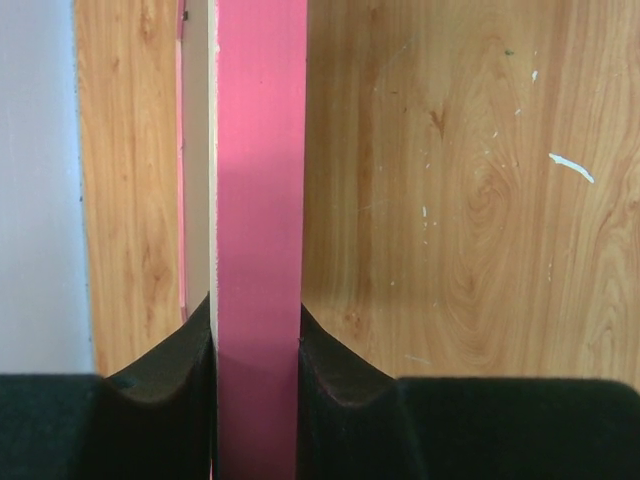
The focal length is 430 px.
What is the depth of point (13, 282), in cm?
60.0
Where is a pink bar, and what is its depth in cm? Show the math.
Location: (260, 60)
Opposite edges: (216, 240), (301, 240)
Size in pixels = 301 − 216 = 85 px
True size ≈ 1.9 cm
Distance = focal length × true size ÷ size in pixels = 430 × 1.9 ÷ 85 = 9.6 cm
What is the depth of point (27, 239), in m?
0.610
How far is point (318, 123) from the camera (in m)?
0.413
